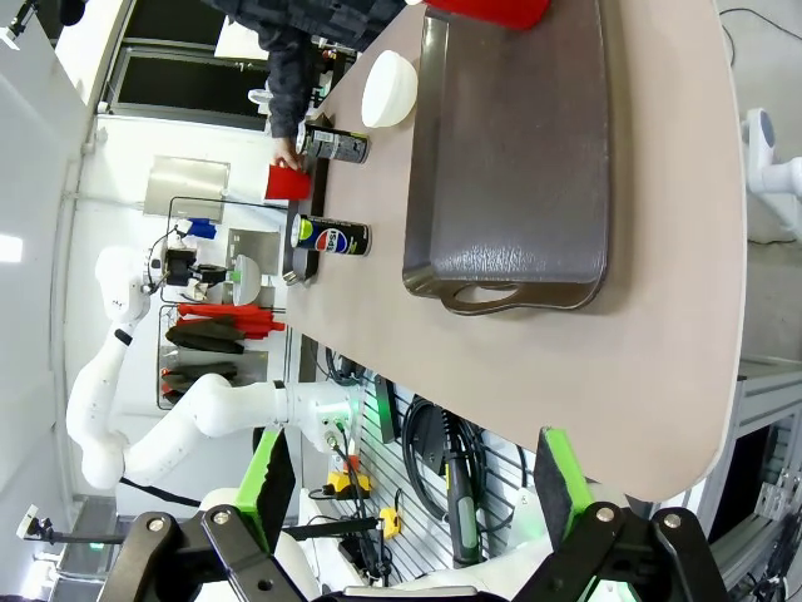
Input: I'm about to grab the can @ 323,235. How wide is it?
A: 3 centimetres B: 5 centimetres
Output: B: 5 centimetres
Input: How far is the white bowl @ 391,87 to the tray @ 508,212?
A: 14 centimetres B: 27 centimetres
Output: B: 27 centimetres
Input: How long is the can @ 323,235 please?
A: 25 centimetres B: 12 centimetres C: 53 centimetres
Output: B: 12 centimetres
